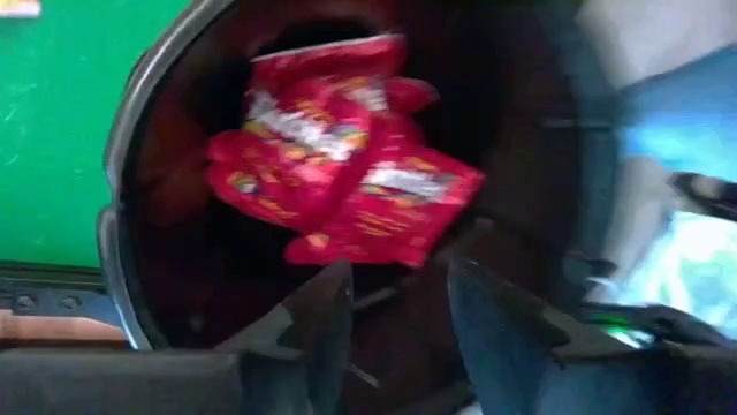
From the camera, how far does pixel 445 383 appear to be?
0.172 metres

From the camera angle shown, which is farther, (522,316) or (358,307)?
(358,307)

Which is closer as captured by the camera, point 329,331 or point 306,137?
point 329,331

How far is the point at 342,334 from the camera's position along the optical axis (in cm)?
8.4

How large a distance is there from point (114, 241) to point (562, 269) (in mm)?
171

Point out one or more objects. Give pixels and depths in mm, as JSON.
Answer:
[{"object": "black bucket", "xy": [127, 219], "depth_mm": 96}]

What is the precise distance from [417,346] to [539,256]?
7.5cm

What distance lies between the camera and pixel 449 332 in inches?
7.51

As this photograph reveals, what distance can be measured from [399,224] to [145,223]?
0.401 feet

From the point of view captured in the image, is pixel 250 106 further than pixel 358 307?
No

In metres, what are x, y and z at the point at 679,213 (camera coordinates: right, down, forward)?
(1.229, 0.011, 1.467)

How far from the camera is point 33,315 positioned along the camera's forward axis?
20.7 centimetres

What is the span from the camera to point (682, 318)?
0.389m

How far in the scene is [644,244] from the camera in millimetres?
1498

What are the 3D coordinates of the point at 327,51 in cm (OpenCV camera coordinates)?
(-2.1, -7.9, 18.4)

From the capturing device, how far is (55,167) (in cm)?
20.4

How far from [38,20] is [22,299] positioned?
0.480 ft

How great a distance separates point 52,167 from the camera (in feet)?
0.667
